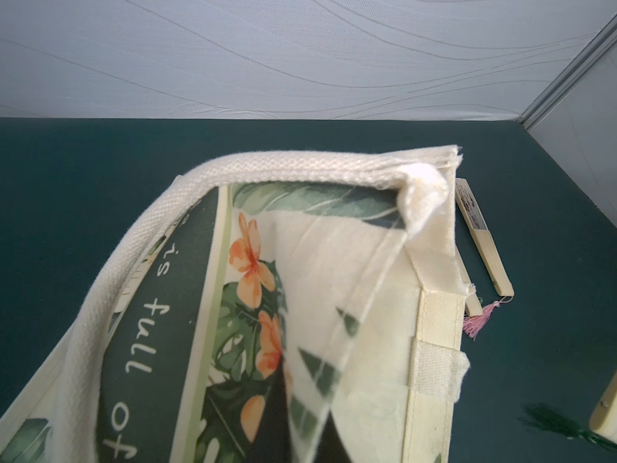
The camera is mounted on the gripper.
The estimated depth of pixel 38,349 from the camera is 25.5 cm.
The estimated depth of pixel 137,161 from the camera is 39.6 cm.
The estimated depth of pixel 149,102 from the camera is 43.4 cm.
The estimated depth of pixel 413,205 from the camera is 7.4 cm.
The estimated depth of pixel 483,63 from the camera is 52.1 cm.
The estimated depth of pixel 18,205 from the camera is 32.3 cm.
